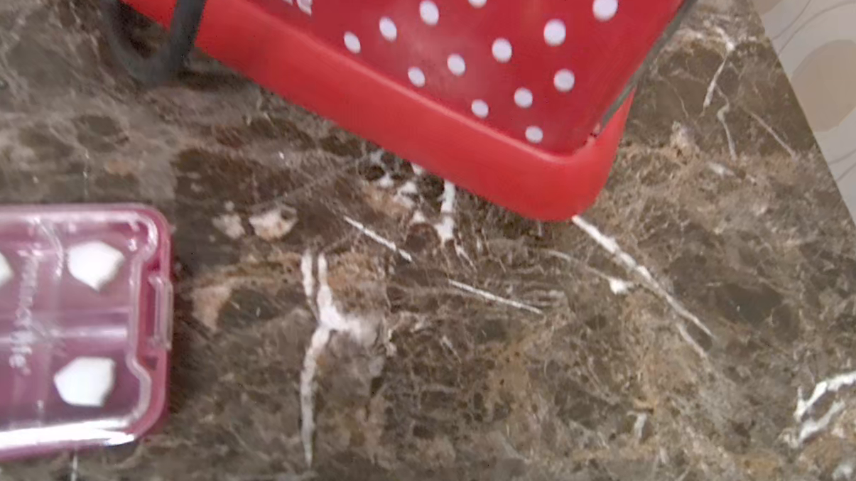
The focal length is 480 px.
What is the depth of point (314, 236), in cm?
18.3
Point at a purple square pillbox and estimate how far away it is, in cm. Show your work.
Position in the image: (11, 333)
Opposite edges: (1, 206), (8, 459)
Size in pixels = √((8 − 1)² + (459 − 206)²) = 253 px
Actual size ≈ 7.0 cm
Depth = focal length × actual size / size in pixels = 480 × 7.0 / 253 = 13.3 cm
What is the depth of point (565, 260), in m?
0.21
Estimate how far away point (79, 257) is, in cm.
15.0
